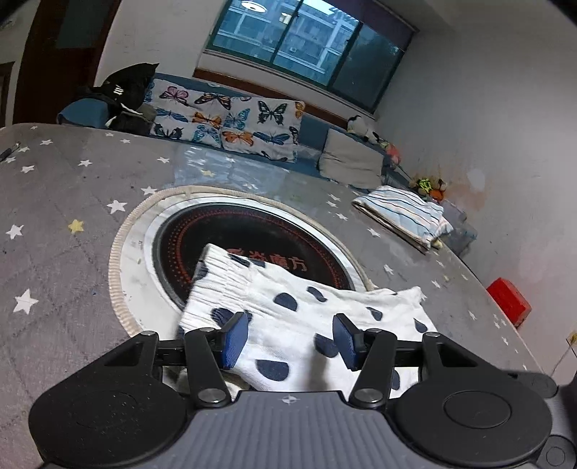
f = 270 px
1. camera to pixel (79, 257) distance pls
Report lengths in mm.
The camera is 184 mm from pixel (79, 257).
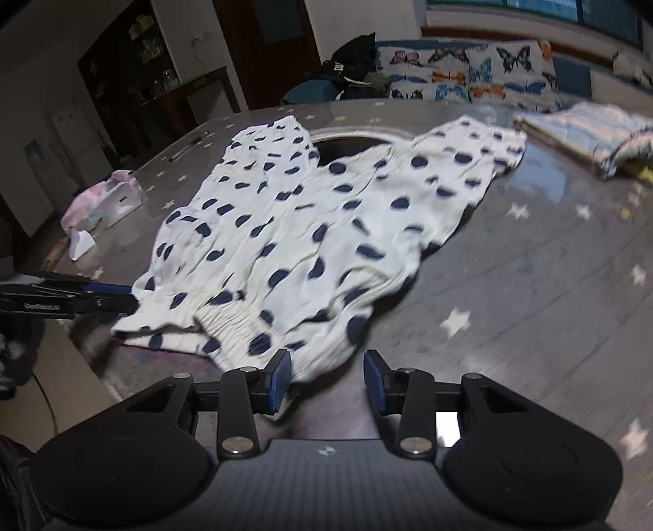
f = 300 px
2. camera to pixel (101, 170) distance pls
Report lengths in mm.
The camera is 3363 mm from pixel (101, 170).
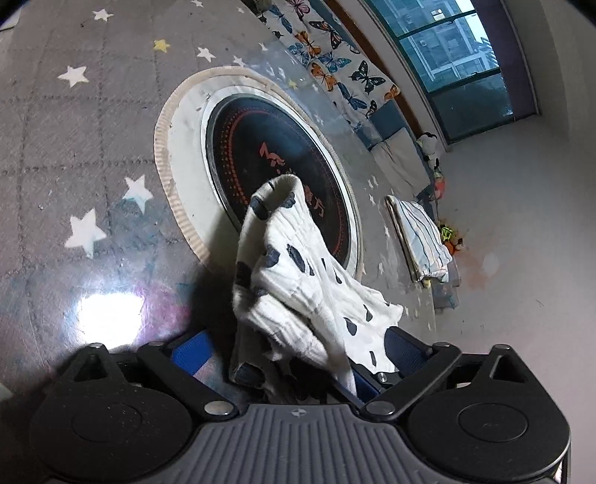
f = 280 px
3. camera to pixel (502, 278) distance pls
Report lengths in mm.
The camera is 1698 mm from pixel (502, 278).
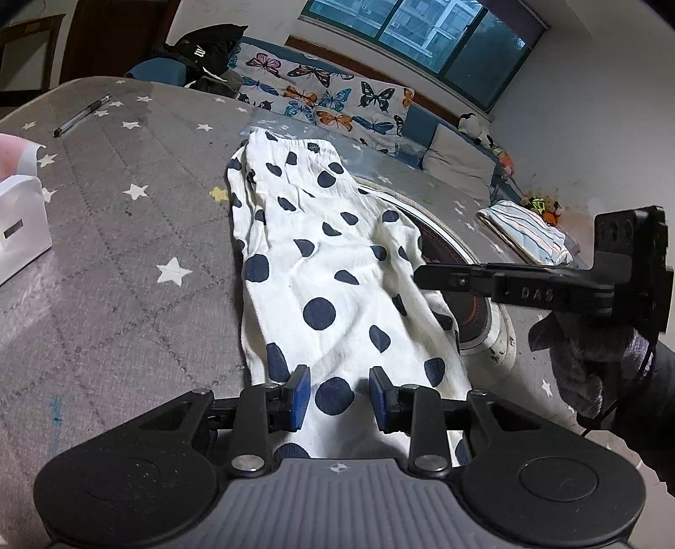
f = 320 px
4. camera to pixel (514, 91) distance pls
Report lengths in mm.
The camera is 2287 mm from pixel (514, 91).
